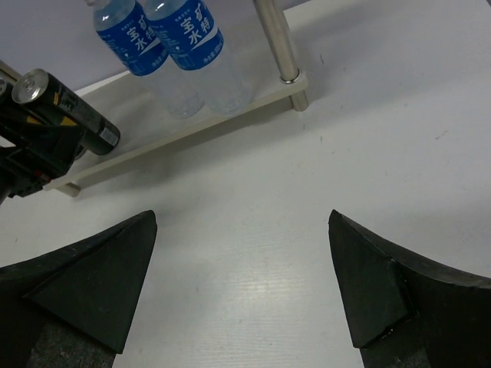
What lateral correction lines the TCP up with the bottle at pixel [185, 26]? (in cm) No need to be exact. Format: JSON Use signs: + is left.
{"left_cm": 7}

Is the thin shelf leg at pixel [271, 15] left or right of the robot hand? Format: JSON
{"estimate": "right"}

Does the dark can at pixel [38, 91] appear on the left or right relative to the tool tip? Format: JSON
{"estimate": "left"}

